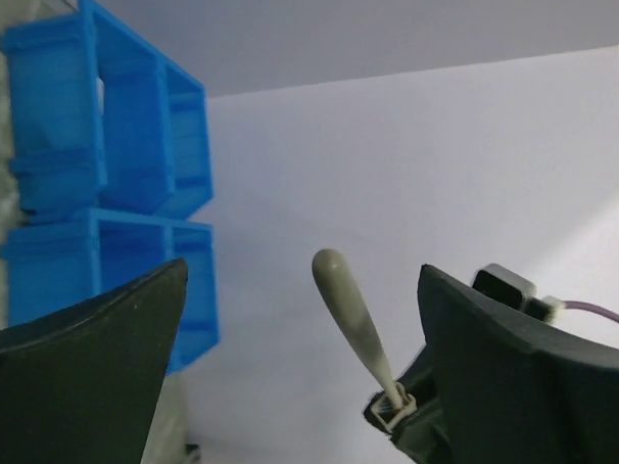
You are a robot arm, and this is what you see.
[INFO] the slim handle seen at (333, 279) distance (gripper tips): 2 in
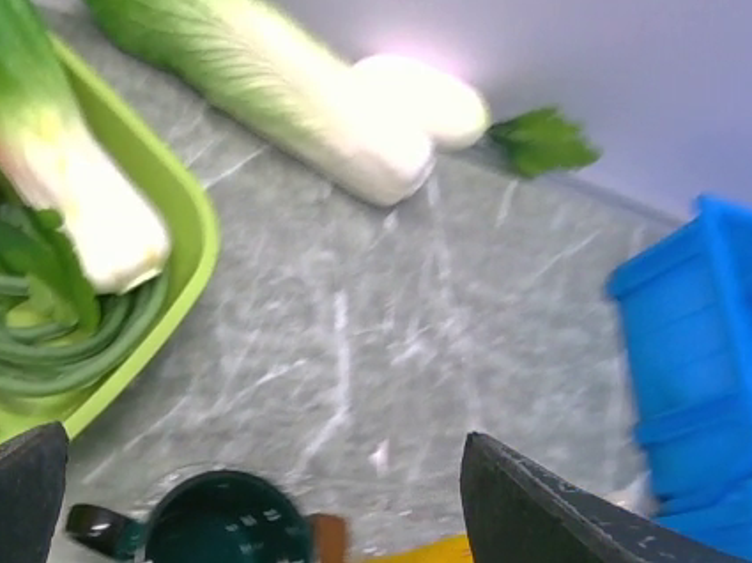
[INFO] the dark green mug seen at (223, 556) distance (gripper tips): 11 in
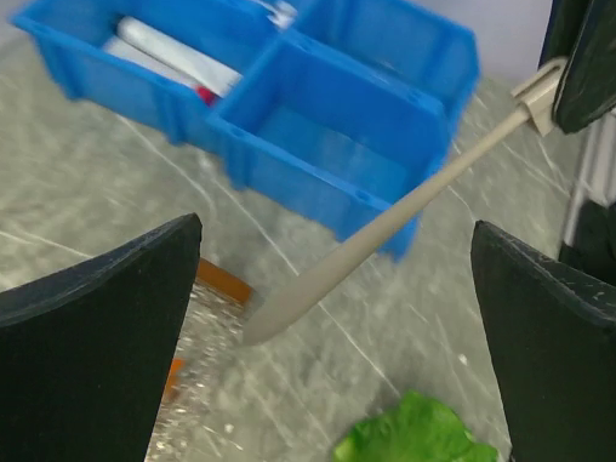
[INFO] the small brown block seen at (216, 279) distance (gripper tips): 12 in
